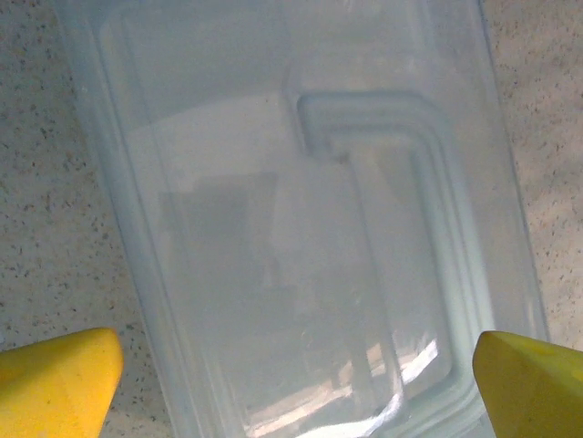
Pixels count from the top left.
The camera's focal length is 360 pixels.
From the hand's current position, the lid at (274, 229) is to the left.
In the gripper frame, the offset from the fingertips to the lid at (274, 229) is 1.5 cm to the left, 4.1 cm down and 14.0 cm forward.
